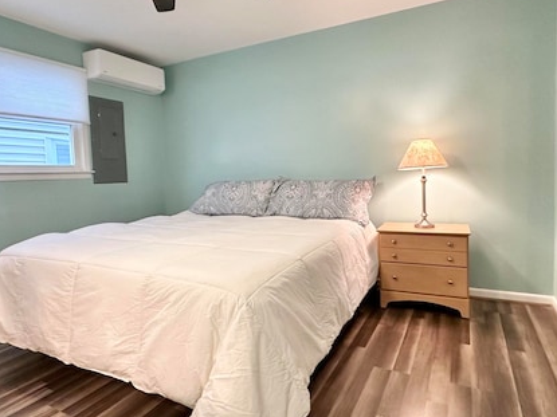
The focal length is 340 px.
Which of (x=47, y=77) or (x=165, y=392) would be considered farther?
(x=47, y=77)

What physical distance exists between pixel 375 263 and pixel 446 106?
1.42m

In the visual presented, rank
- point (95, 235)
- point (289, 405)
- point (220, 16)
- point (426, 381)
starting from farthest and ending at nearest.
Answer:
point (220, 16) → point (95, 235) → point (426, 381) → point (289, 405)

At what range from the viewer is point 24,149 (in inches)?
123

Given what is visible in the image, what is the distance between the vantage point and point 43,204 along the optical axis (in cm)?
322

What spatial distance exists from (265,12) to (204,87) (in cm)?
135

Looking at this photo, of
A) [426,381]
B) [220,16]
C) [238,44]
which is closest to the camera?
[426,381]

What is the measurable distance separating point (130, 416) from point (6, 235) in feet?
7.23

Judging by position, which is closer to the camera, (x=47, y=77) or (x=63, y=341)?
(x=63, y=341)

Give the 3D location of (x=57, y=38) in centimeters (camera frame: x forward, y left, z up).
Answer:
(322, 205, 160)

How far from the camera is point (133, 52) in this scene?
12.3ft

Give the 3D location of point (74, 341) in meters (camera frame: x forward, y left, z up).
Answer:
(1.72, 0.98, -0.64)

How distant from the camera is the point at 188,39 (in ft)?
11.1

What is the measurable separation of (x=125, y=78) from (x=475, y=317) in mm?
3889

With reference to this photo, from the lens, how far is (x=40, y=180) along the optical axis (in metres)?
3.20

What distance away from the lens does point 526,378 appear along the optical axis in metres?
1.70

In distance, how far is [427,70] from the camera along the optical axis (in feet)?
9.00

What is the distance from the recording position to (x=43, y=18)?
2901 mm

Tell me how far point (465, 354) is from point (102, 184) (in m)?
3.61

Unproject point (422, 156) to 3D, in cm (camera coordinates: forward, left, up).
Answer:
(249, -110, 40)

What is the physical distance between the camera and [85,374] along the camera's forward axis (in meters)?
2.02

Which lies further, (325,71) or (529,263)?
(325,71)

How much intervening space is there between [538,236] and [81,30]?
4276 millimetres
